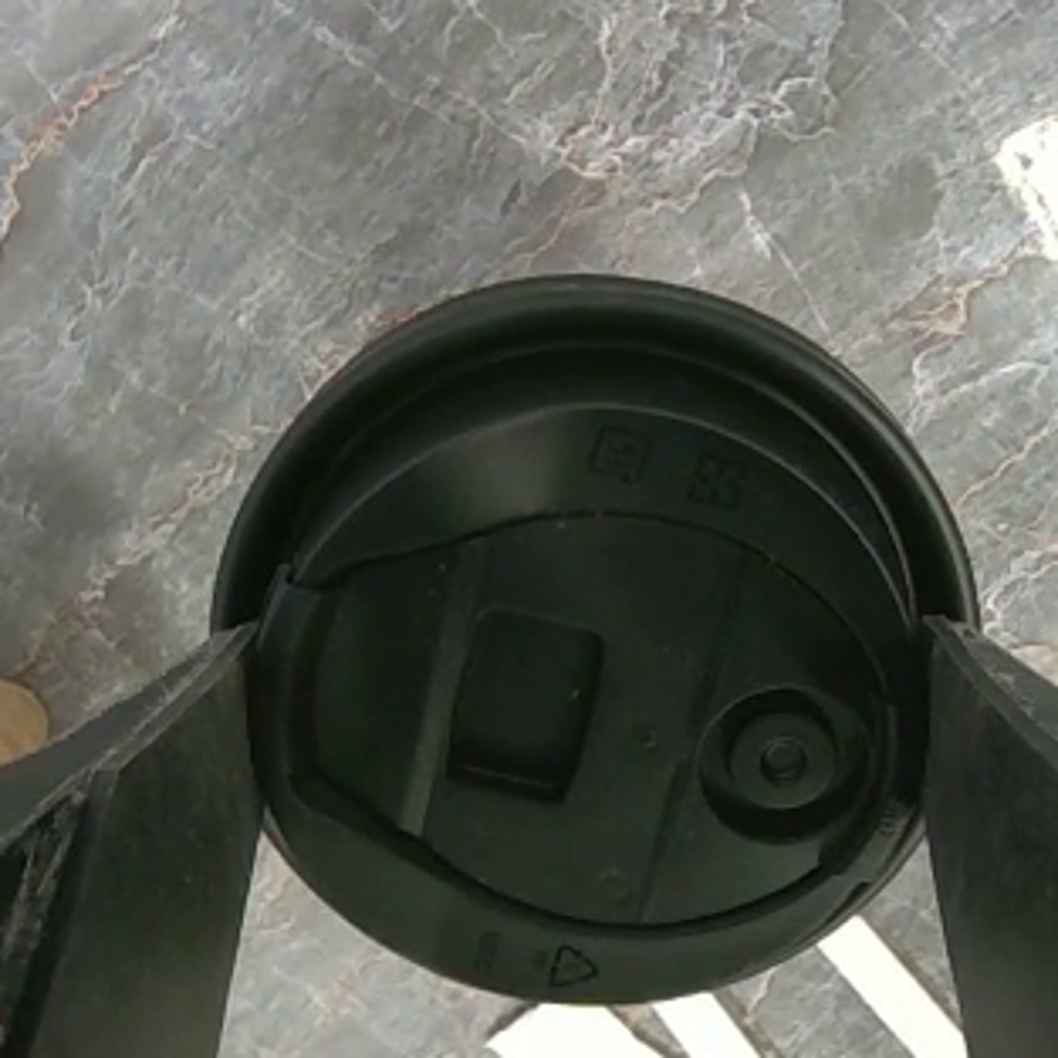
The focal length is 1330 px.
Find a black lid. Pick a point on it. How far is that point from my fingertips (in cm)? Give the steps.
Where the fingertips would meet: pixel (595, 660), depth ≈ 14.9 cm
Black lid: pixel (586, 566), depth ≈ 13.5 cm
Forward = object depth − fingertip depth = 13.5 − 14.9 = -1.4 cm
Right of the fingertips ≈ -0.1 cm
Down from the fingertips ≈ -1.1 cm
Distance = √(forward² + right² + down²) = √((-1.4)² + (-0.1)² + (-1.1)²) = 1.8 cm
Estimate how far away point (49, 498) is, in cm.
24.4
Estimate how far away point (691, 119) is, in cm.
22.4
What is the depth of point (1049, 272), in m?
0.23
